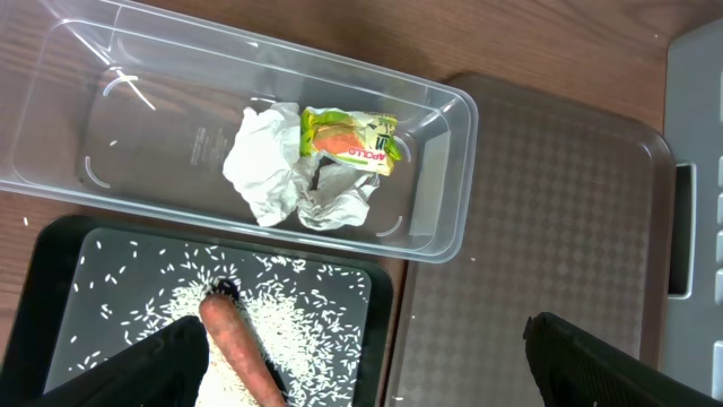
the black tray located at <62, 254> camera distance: 29 cm.
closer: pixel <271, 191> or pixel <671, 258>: Pixel <271, 191>.
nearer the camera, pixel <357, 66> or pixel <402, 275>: Pixel <357, 66>.
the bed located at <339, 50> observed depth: No bed visible.
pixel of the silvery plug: No silvery plug in this image.
